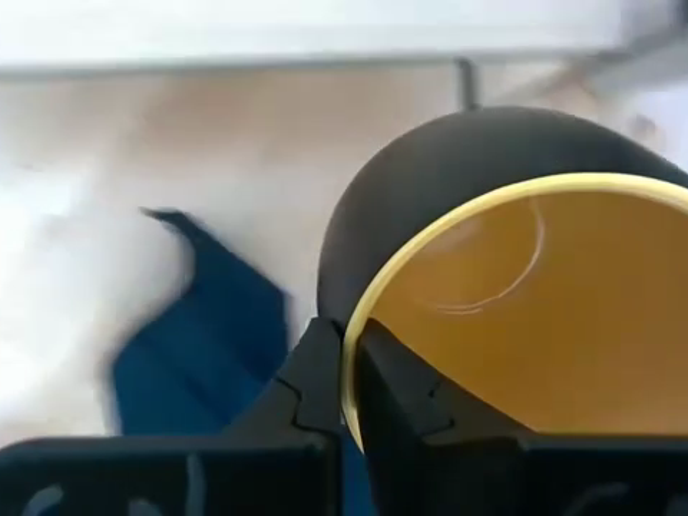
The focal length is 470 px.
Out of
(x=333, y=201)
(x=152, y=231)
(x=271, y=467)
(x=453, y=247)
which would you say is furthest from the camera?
(x=333, y=201)

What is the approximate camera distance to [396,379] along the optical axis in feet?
0.25

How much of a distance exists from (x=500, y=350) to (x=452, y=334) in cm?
1.7

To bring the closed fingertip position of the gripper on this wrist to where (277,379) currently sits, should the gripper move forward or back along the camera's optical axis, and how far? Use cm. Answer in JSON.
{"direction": "back", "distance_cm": 3.6}

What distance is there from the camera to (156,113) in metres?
0.32

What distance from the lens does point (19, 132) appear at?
289 mm

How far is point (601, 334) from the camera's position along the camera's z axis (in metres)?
0.15

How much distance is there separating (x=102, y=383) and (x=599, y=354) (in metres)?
0.31

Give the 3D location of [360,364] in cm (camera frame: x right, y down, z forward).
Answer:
(0.3, 2.0, 8.8)

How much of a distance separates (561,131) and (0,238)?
1.089 ft

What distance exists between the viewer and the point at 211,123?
329 millimetres

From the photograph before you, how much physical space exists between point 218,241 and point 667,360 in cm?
27.5

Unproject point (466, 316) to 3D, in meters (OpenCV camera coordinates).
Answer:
(0.046, 0.022, 0.183)

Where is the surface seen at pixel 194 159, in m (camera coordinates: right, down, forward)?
(-0.108, -0.071, 0.327)

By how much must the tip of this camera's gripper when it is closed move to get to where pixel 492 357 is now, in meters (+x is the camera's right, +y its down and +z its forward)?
(0.052, 0.015, 0.059)

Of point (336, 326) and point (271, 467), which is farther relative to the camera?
point (336, 326)

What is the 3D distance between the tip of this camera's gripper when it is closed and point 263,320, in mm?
210

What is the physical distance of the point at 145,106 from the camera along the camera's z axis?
0.31m

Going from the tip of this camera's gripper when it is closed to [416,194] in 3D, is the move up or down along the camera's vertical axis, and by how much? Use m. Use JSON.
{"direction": "up", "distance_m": 0.034}

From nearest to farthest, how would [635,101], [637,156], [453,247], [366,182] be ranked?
[637,156], [366,182], [453,247], [635,101]

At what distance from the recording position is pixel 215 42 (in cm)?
19.1

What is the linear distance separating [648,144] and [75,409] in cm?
54.2

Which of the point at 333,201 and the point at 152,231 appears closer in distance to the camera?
the point at 152,231

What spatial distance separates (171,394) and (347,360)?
0.769 feet

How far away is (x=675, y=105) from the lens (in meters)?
0.47

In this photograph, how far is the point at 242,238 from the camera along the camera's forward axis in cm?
34.2
